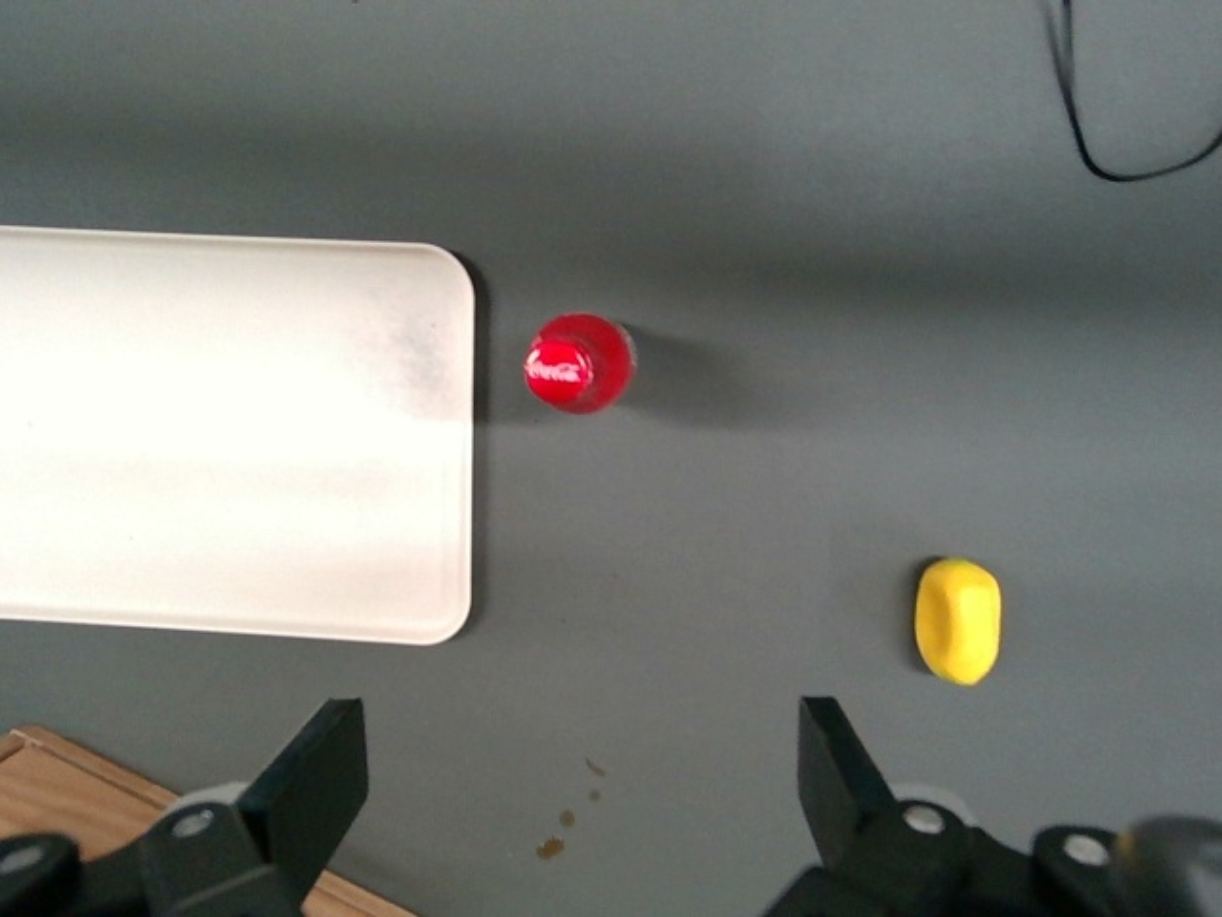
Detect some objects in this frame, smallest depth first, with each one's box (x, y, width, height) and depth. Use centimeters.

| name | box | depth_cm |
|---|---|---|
| red soda bottle | [523, 313, 113, 102] | 30.0 |
| white rectangular tray | [0, 227, 474, 417] | 49.3 |
| brown wooden board | [0, 726, 416, 191] | 50.8 |

